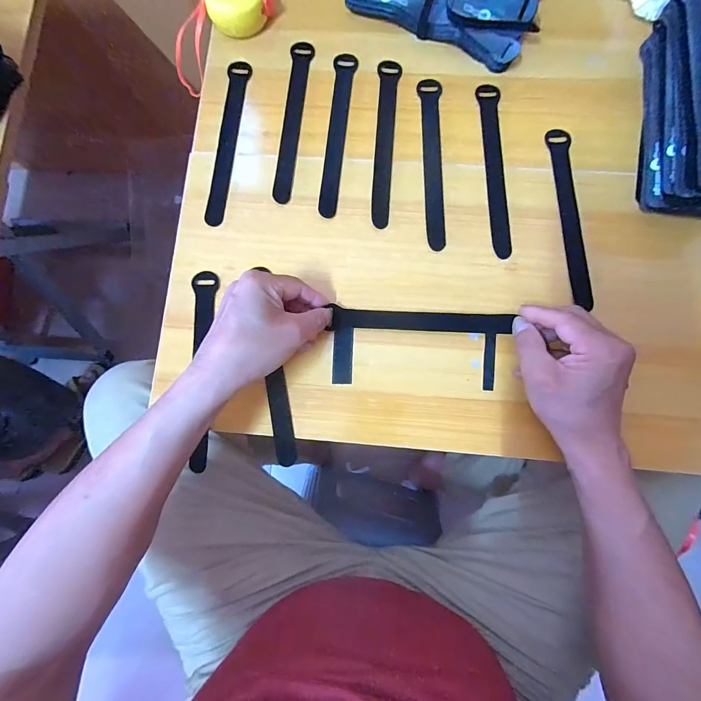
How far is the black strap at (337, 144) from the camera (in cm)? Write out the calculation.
Edges: (346, 54), (329, 218)
Physical size ≈ 18.2 cm
Size in the image = sqrt((346 - 329)^2 + (218 - 54)^2) = 165 px
Focal length ≈ 340 px
Depth = focal length * physical size / size in the image = 340 * 18.2 / 165 = 37.5 cm
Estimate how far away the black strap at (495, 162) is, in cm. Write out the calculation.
Edges: (487, 85), (500, 259)
Physical size ≈ 18.5 cm
Size in the image = sqrt((500 - 487)^2 + (259 - 85)^2) = 174 px
Depth = focal length * physical size / size in the image = 340 * 18.5 / 174 = 36.1 cm
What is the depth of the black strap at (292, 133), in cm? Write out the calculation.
Edges: (303, 42), (283, 204)
Physical size ≈ 18.2 cm
Size in the image = sqrt((303 - 283)^2 + (204 - 42)^2) = 163 px
Depth = focal length * physical size / size in the image = 340 * 18.2 / 163 = 38.0 cm
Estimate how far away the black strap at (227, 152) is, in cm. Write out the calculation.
Edges: (241, 62), (215, 227)
Physical size ≈ 18.6 cm
Size in the image = sqrt((241 - 215)^2 + (227 - 62)^2) = 167 px
Depth = focal length * physical size / size in the image = 340 * 18.6 / 167 = 37.9 cm
